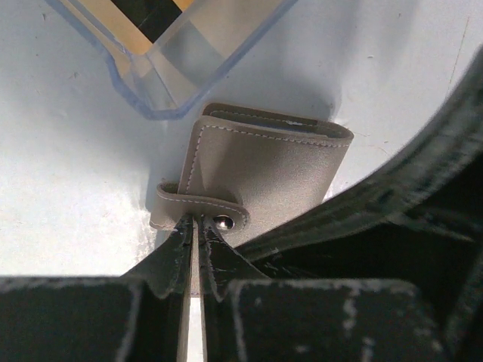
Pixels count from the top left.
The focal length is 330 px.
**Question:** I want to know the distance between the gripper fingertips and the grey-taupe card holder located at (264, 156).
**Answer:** ~0.04 metres

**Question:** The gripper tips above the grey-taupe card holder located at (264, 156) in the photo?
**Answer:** no

